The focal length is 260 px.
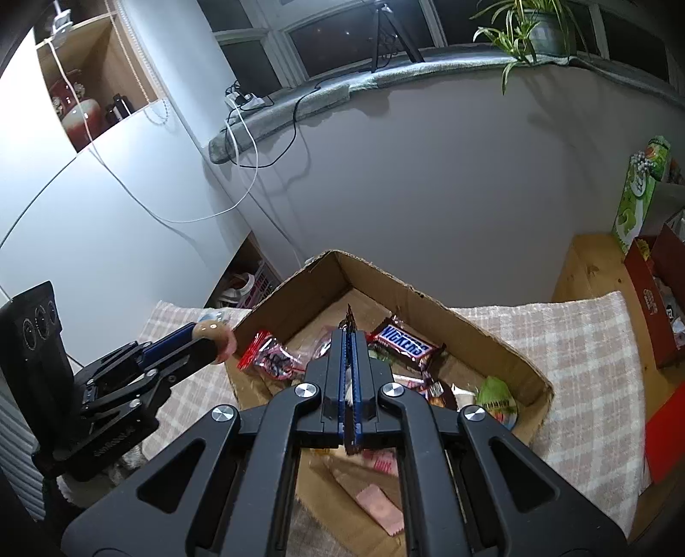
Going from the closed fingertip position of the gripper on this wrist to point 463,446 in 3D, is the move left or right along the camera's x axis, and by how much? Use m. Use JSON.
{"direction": "right", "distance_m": 0.034}

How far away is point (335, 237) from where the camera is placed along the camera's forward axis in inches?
29.35

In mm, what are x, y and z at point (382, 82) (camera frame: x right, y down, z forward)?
(72, -353, 400)

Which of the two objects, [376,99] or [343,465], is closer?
[343,465]

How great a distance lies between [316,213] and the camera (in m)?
0.70

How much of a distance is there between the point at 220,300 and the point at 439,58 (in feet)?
3.03

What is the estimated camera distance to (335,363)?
9.7 centimetres

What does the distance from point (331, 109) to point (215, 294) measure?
0.68 meters

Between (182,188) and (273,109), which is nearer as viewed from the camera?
(273,109)

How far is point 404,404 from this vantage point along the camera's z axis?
72 millimetres

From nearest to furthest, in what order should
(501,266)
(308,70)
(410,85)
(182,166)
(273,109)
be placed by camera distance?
1. (410,85)
2. (273,109)
3. (182,166)
4. (501,266)
5. (308,70)

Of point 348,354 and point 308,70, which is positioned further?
point 308,70

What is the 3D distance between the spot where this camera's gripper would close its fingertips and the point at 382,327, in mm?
131

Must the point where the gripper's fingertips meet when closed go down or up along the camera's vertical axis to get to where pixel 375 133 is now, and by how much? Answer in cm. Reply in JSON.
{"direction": "up", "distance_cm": 32.0}

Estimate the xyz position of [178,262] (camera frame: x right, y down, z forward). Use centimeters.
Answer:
(-41.5, -2.2, 56.9)

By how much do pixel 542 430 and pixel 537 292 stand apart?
717mm

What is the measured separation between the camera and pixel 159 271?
518mm

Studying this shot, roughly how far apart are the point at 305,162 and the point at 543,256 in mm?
686

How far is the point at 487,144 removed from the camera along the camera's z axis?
0.43 meters

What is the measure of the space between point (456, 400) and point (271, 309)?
202 mm

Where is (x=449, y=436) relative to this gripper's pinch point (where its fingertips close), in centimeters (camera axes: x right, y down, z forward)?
(3.0, 1.3, -6.7)

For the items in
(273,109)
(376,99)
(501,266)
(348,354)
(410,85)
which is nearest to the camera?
(348,354)

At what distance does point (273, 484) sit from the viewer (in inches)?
1.65

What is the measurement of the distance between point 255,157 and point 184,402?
564 millimetres

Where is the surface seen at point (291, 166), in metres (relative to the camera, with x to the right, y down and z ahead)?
(-0.129, -0.257, 0.605)

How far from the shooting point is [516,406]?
0.522ft

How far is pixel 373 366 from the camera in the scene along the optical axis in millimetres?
96
